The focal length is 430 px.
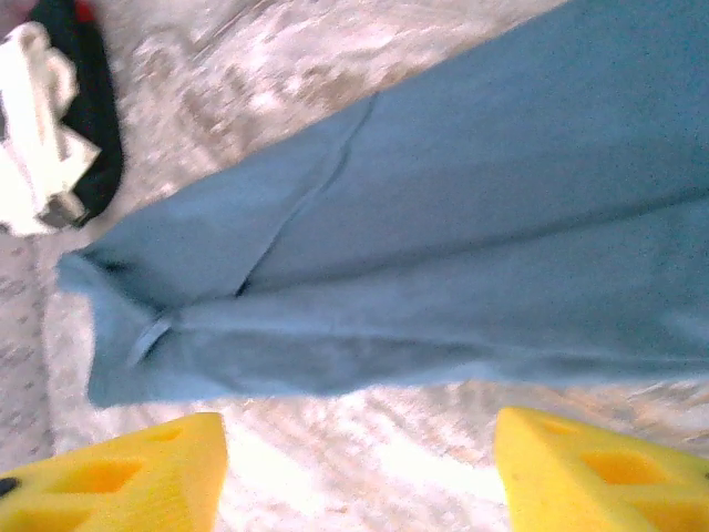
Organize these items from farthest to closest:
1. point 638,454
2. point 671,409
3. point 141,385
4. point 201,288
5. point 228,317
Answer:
point 141,385 → point 201,288 → point 228,317 → point 671,409 → point 638,454

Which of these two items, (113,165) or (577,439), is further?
(113,165)

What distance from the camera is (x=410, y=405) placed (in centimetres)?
27.1

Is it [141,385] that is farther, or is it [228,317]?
[141,385]

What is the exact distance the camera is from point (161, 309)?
1.391 ft

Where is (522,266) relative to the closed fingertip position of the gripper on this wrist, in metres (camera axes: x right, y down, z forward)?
(0.084, -0.035, 0.128)

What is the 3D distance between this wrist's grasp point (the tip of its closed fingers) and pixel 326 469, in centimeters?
25.8

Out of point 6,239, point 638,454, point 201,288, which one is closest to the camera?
point 638,454

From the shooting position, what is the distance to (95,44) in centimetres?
47.2

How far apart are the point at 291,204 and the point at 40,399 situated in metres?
0.724

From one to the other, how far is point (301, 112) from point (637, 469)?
29.0cm

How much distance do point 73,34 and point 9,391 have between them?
0.598 m

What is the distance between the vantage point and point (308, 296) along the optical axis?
30.7cm

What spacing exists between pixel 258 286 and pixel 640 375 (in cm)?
26.2

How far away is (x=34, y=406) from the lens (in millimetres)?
748

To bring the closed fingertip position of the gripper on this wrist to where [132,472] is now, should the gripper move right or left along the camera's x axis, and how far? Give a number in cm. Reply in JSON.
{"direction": "left", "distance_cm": 3.7}

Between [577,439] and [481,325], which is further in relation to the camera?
[481,325]

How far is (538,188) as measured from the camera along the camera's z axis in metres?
0.213

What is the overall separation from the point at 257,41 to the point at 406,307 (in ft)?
0.767

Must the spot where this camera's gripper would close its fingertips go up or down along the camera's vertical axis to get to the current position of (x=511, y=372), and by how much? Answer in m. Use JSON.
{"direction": "down", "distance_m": 0.021}

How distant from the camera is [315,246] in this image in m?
0.310

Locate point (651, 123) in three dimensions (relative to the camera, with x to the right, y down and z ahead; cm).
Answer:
(12.6, -6.1, 18.2)

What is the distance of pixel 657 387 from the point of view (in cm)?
18.9

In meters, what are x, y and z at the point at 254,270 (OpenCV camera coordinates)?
(-0.083, 0.004, 0.355)

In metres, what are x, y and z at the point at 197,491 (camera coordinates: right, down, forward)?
(-0.030, 0.042, 0.080)

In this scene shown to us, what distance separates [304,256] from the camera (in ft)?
1.044

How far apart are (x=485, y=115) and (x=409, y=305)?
116 mm
